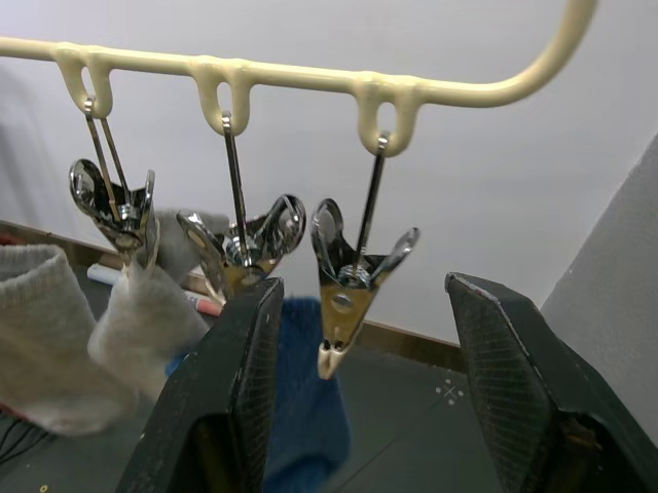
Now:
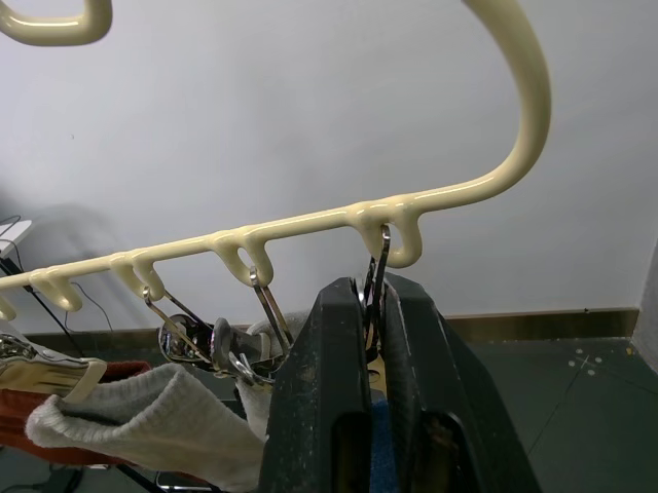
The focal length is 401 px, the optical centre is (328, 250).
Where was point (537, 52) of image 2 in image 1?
moved
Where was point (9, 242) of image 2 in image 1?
out of view
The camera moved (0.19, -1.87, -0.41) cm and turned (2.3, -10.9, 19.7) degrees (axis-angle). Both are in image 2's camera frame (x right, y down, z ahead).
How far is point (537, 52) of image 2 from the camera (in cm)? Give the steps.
Same point in image 1: it moved, so can't triangulate
Depth by eye ≈ 7.8 cm
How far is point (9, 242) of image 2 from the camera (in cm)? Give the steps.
Same point in image 1: out of view, so can't triangulate
Depth by eye ≈ 94.7 cm
